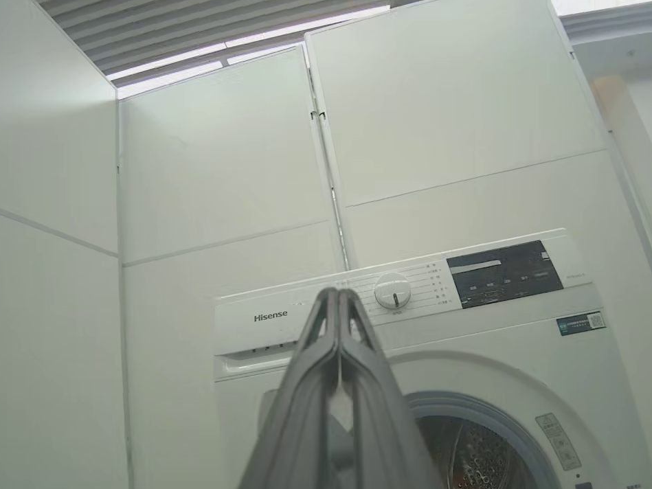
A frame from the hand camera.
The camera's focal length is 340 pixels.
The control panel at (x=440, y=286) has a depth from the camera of 0.44 m.
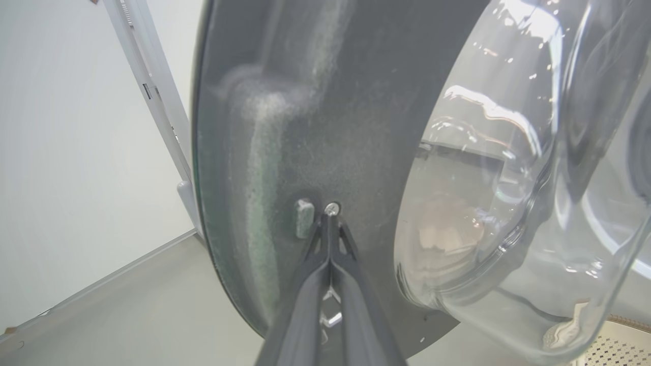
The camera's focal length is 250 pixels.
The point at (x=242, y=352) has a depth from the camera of 0.48 m.
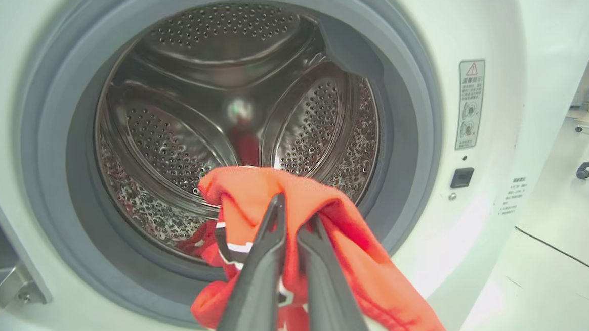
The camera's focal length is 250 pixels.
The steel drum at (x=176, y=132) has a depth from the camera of 0.47 m.
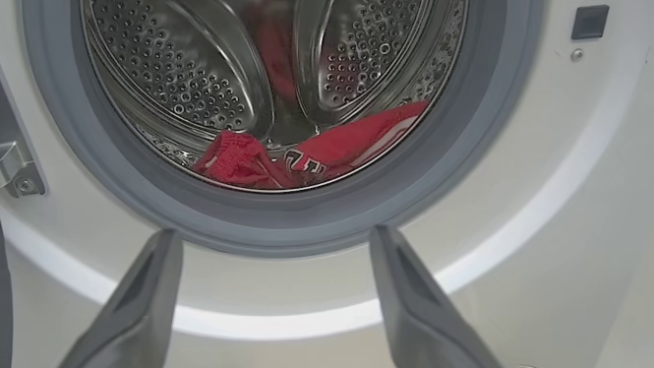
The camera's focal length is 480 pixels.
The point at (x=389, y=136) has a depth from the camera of 0.41 m.
